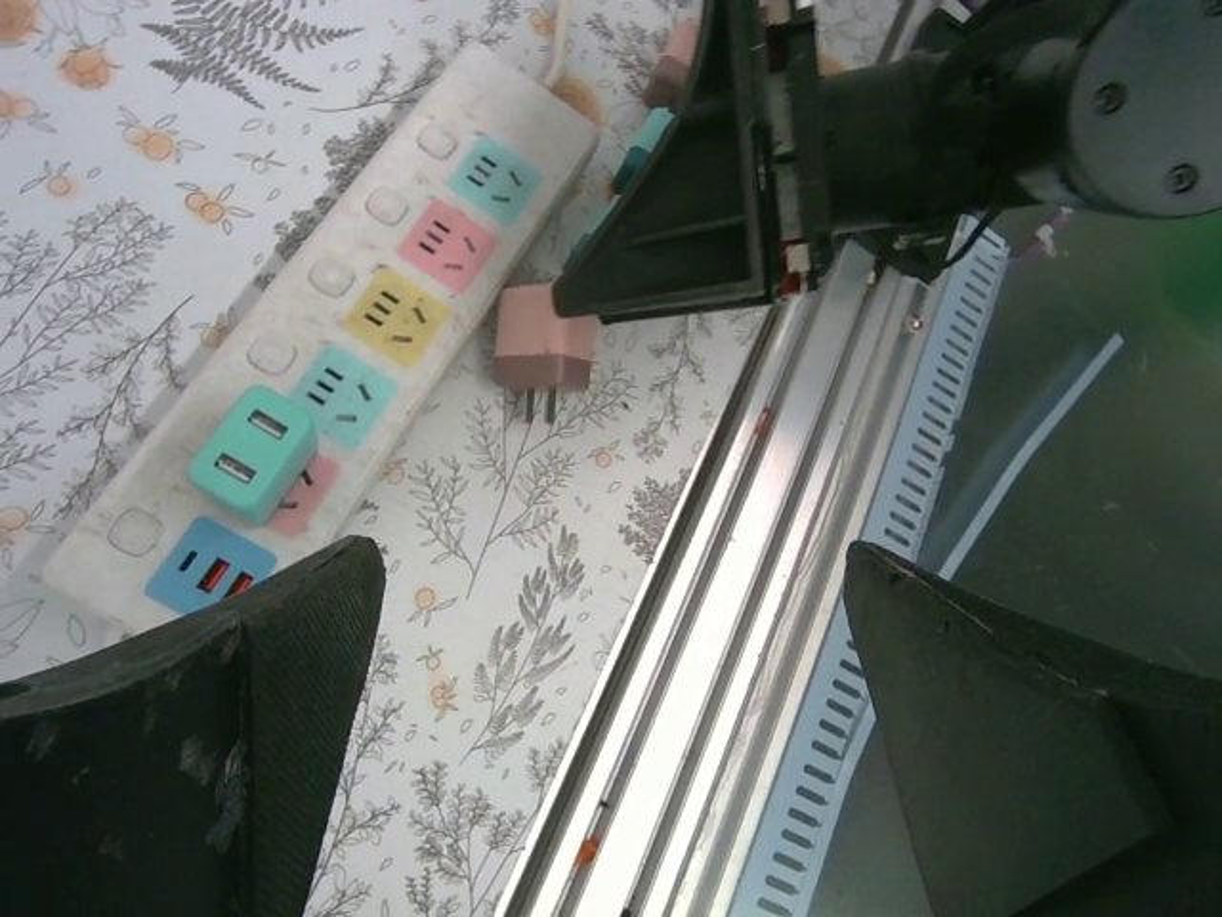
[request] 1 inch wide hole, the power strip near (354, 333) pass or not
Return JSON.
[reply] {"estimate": false}
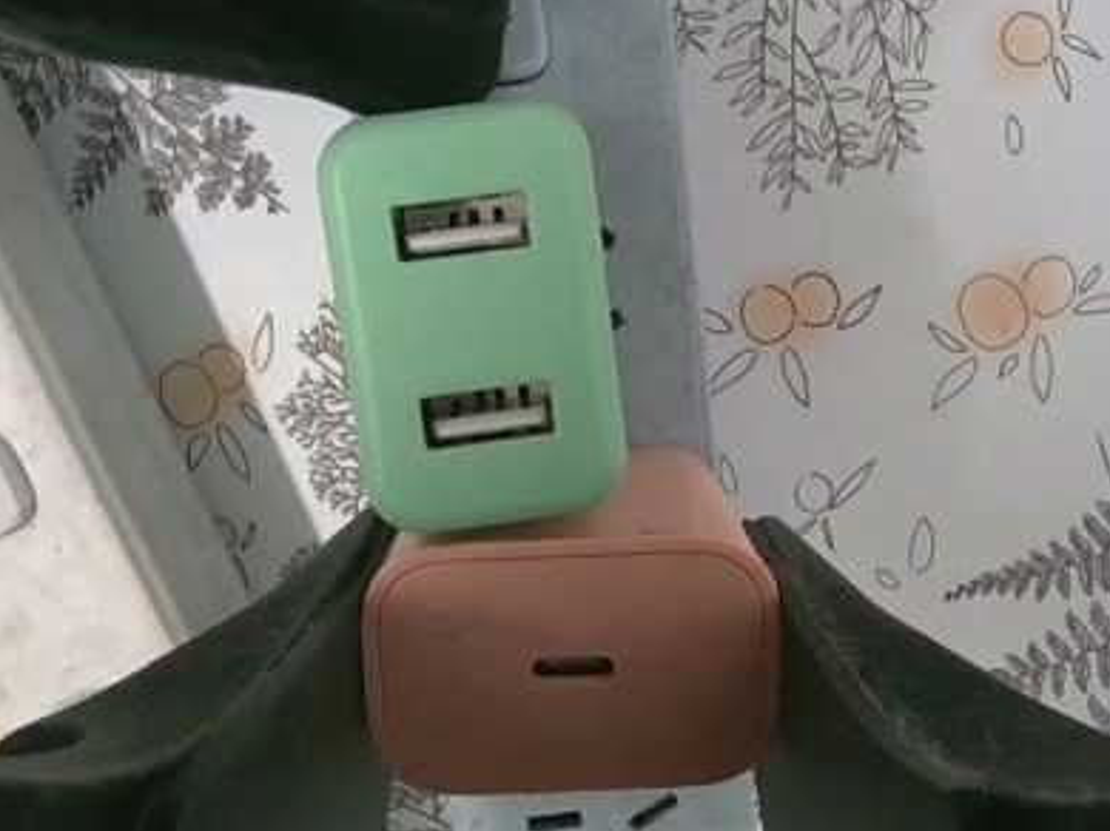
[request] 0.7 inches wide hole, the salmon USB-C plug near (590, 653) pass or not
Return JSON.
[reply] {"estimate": false}
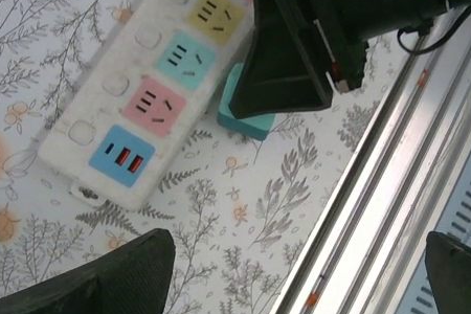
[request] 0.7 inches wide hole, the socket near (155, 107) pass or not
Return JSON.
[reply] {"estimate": false}
